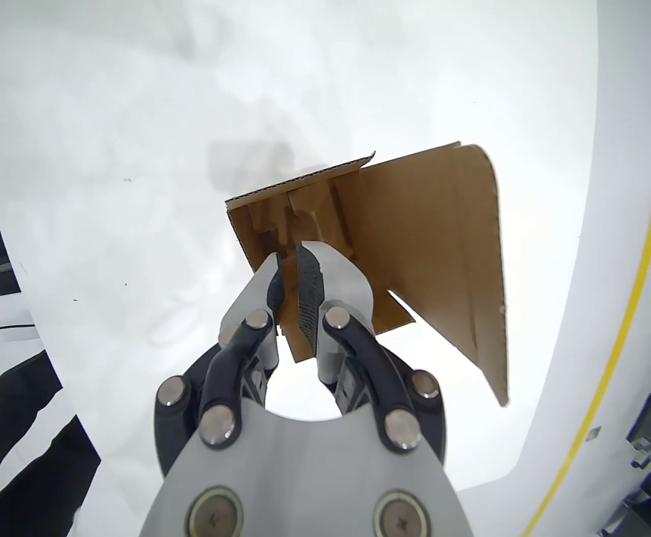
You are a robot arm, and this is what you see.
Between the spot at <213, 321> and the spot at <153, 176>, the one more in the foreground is the spot at <153, 176>.
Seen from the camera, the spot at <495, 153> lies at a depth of 22.9 cm.
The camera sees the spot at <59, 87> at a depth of 18.1 cm.
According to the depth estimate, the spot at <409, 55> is 20.0 cm from the camera.
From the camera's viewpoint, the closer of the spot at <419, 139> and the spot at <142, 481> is the spot at <419, 139>.
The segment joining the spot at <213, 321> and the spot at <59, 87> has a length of 24.2 cm.
